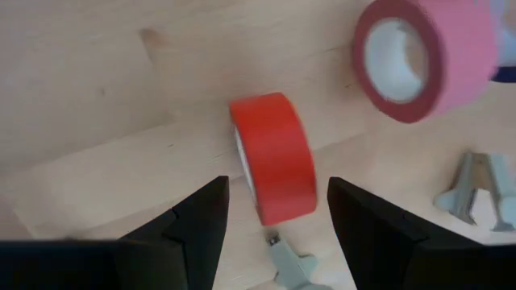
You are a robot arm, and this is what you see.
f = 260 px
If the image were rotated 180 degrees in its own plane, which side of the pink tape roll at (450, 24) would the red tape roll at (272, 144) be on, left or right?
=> right
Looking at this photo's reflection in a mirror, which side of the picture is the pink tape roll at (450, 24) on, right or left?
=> left
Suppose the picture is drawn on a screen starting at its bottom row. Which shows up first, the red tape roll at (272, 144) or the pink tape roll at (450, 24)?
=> the red tape roll
